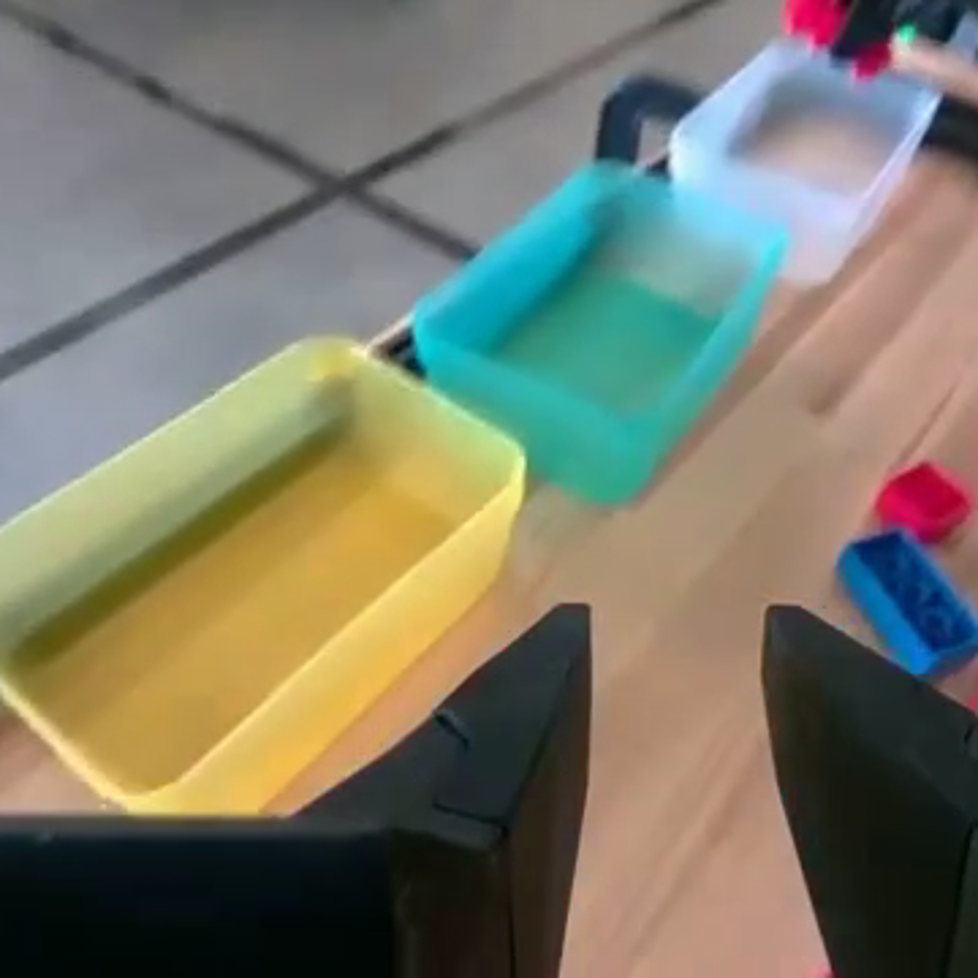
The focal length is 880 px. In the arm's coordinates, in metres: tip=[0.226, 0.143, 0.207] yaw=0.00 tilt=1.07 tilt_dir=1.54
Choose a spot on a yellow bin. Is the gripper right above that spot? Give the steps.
Yellow bin: pixel (226, 588)
Going straight down, the gripper lands: below the picture
Error right in the picture ≈ -0.163 m
Error up in the picture ≈ 0.158 m
Picture right, in the arm's axes = (cos(yaw), sin(yaw)) = (cos(0.00), sin(0.00)) = (1.000, 0.000)
Picture up, in the arm's axes = (-sin(yaw), cos(yaw)) = (0.000, 1.000)
Move = error right · picture right + error up · picture up = -0.163 · (1.000, 0.000) + 0.158 · (0.000, 1.000) = (-0.163, 0.158) m
Goal = tip + move = (0.226, 0.143) + (-0.163, 0.158) = (0.063, 0.301) m
Distance to move = √((-0.163)² + 0.158²) = 0.227 m
Lined up (within 0.02 m)? 0.227 ≥ 0.02, so no
